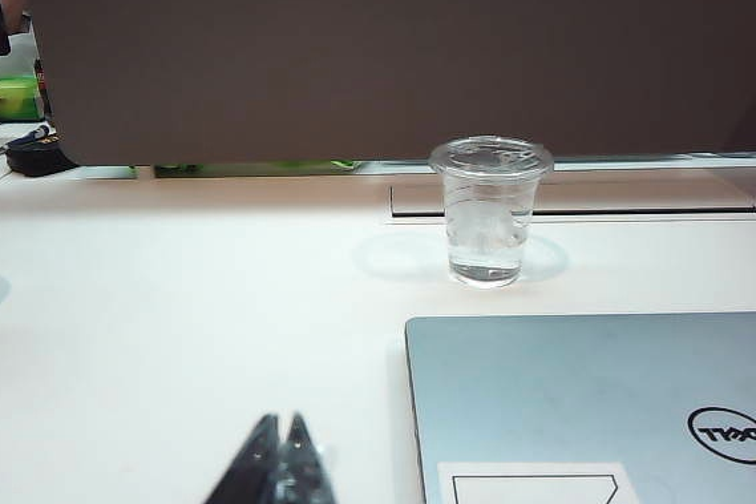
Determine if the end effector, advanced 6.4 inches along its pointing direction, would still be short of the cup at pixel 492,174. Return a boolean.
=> true
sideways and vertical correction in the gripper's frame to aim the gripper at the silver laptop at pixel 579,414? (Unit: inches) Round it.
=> right 5 inches; down 7 inches
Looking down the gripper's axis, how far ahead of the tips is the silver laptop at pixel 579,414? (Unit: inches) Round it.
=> roughly 7 inches
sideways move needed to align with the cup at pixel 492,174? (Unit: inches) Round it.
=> right 5 inches
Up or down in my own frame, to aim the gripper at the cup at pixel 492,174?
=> down
